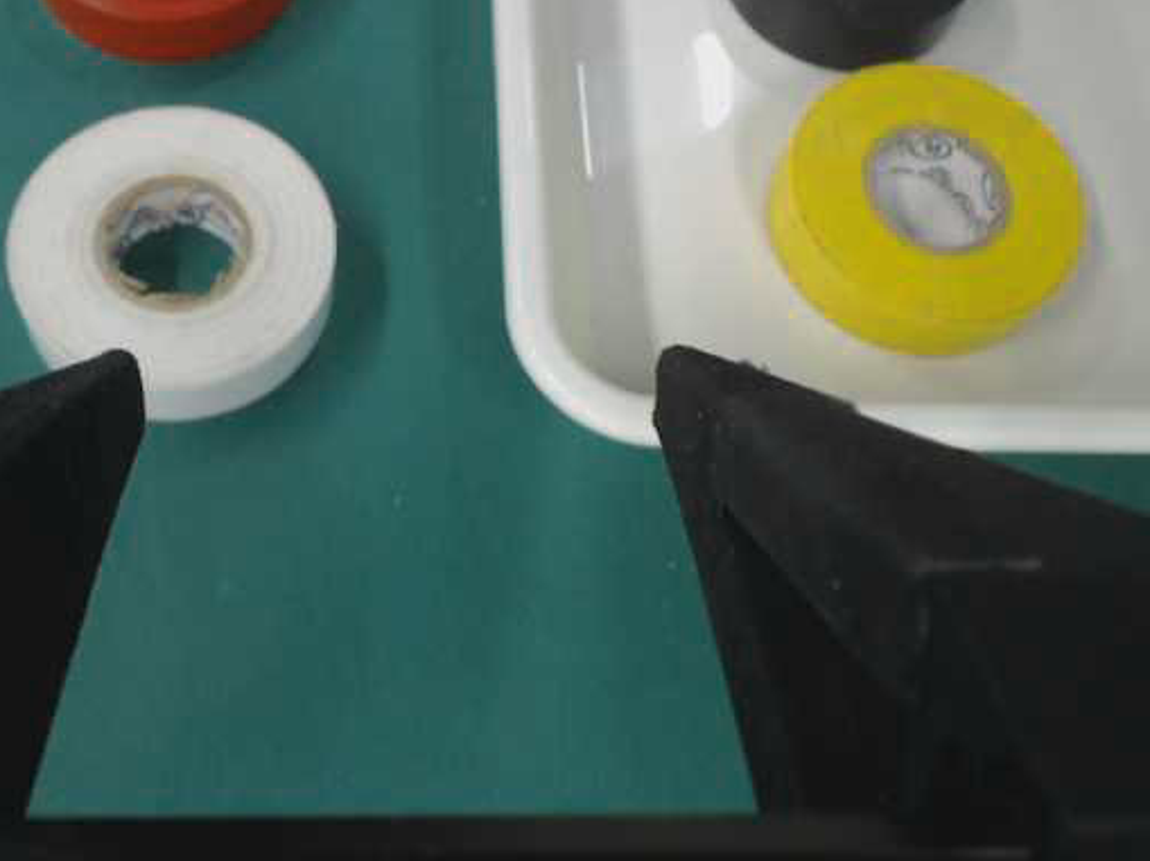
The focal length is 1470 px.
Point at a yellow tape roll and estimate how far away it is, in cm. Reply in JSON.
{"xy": [927, 204], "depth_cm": 36.9}
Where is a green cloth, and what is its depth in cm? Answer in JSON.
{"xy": [389, 590], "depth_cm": 32.4}
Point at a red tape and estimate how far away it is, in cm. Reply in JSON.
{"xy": [152, 7], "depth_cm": 36.9}
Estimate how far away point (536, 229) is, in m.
0.33
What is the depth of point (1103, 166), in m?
0.39
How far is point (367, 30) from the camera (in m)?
0.39
